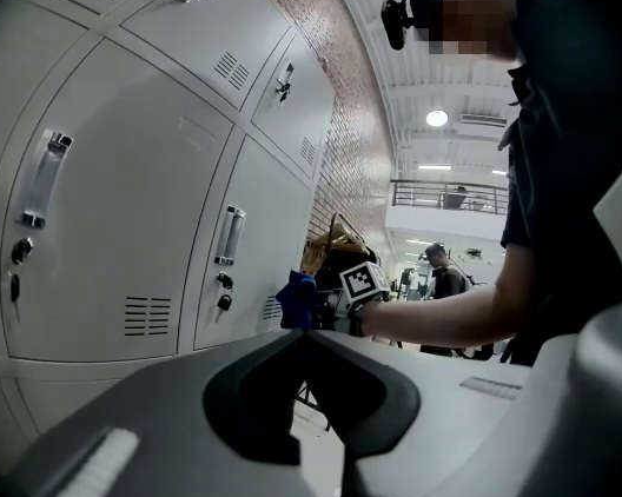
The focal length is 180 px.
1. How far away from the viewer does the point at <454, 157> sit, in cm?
Around 373.9 centimeters.
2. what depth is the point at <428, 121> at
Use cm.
The camera is 337.7 centimeters from the point at <428, 121>.
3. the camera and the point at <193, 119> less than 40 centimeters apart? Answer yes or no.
yes
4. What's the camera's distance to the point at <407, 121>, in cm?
It's roughly 361.5 centimeters from the lens.
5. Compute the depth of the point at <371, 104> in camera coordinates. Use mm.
About 2652 millimeters.
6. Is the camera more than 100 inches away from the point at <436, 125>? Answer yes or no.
yes
